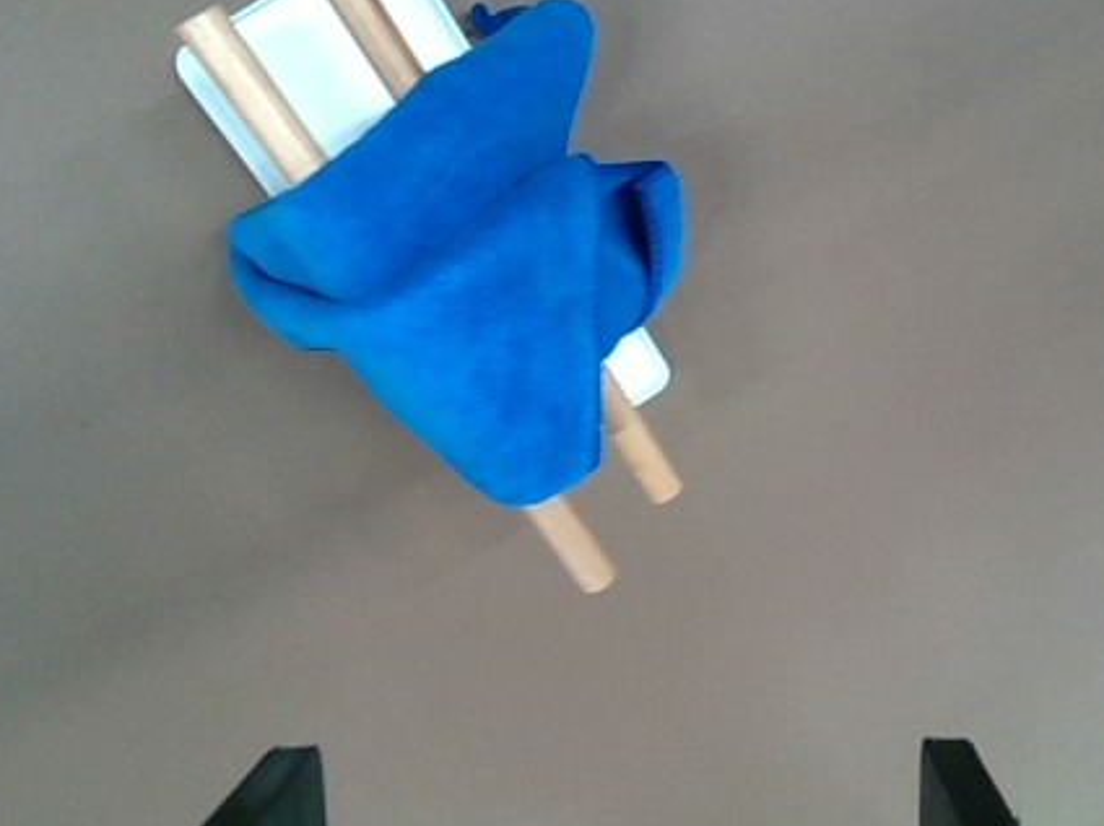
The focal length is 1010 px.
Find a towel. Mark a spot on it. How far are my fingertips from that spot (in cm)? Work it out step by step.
Where the fingertips would meet: at (628, 760), depth: about 16.4 cm
Towel: at (466, 258), depth: about 32.8 cm
Forward = object depth - fingertip depth = 32.8 - 16.4 = 16.4 cm
Right of the fingertips: about -6.3 cm
Down from the fingertips: about -10.2 cm
Total distance = sqrt(forward^2 + right^2 + down^2) = sqrt(16.4^2 + (-6.3)^2 + (-10.2)^2) = 20.3 cm
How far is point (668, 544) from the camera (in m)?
0.545
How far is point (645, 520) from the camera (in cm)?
53.6
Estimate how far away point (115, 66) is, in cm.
40.1
